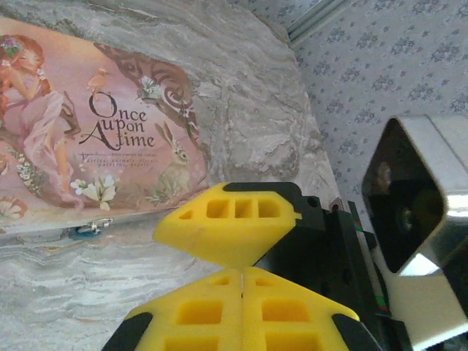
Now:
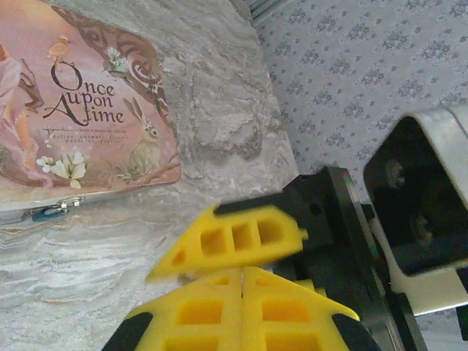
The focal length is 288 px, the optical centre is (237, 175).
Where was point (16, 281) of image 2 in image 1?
[52, 297]
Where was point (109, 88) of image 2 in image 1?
[141, 114]
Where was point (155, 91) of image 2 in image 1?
[186, 115]
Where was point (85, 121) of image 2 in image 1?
[117, 145]
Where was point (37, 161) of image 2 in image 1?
[71, 184]
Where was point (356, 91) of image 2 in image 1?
[402, 107]
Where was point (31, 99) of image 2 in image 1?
[69, 127]
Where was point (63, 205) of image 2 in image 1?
[94, 225]
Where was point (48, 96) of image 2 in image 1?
[85, 124]
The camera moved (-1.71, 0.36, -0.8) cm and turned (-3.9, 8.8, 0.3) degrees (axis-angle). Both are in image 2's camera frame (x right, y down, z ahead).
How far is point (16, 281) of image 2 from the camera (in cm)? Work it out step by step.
In image 1: (52, 297)
Lens distortion: small
Corrected for the turn = (52, 297) rotated by (3.9, -8.8, -0.3) degrees = (-11, 289)
Shift in x = -11 - 16 = -27 px
Pixels from centre = -11 - 237 = -248 px
Depth = (focal length × move right - pixels from centre × move ahead) / shift = (288 × (-1.71) - (-248) × (-0.8)) / (-27) = (-492.48 - 198.4) / (-27) = -690.88 / (-27) = 25.6 cm
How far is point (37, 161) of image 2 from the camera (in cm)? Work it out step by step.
In image 1: (71, 184)
Lens distortion: small
Corrected for the turn = (71, 184) rotated by (3.9, -8.8, -0.3) degrees = (6, 165)
Shift in x = 6 - 37 = -31 px
Pixels from centre = 6 - 237 = -231 px
Depth = (focal length × move right - pixels from centre × move ahead) / shift = (288 × (-1.71) - (-231) × (-0.8)) / (-31) = (-492.48 - 184.8) / (-31) = -677.28 / (-31) = 21.8 cm
